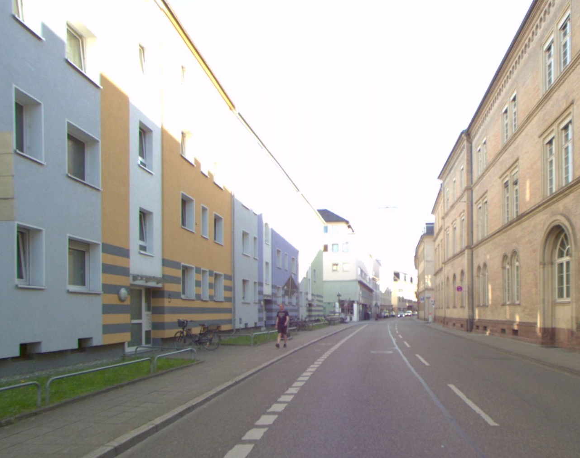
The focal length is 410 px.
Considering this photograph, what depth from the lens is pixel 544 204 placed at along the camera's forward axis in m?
15.7

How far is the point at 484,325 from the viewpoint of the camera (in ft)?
77.1

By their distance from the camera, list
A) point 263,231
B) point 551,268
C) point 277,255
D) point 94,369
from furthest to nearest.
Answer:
point 277,255 → point 263,231 → point 551,268 → point 94,369

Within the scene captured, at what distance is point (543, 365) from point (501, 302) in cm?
1076

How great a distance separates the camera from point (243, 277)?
23737 millimetres

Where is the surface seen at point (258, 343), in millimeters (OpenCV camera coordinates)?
(-1298, 4856, 17404)

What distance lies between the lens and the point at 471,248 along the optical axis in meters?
27.4

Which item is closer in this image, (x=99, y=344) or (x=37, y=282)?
(x=37, y=282)

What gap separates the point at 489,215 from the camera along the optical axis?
2394 cm

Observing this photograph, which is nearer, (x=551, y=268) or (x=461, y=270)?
(x=551, y=268)

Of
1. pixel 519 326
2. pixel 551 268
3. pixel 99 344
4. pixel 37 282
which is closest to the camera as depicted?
pixel 37 282

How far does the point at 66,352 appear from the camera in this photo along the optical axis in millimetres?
10421

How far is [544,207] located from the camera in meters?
15.9

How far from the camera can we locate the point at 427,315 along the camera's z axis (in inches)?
2322

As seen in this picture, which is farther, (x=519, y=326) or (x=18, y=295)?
(x=519, y=326)

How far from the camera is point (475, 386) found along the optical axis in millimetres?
7990

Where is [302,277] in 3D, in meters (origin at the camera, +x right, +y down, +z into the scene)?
(1.22, 4.47, 38.00)

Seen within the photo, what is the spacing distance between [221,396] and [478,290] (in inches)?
894

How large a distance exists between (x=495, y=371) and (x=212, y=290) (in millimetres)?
13028

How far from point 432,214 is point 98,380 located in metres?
46.8

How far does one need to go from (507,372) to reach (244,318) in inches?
628

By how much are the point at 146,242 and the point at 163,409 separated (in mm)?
8777

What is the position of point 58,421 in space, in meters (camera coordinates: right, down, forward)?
(-3.33, 2.83, 6.20)
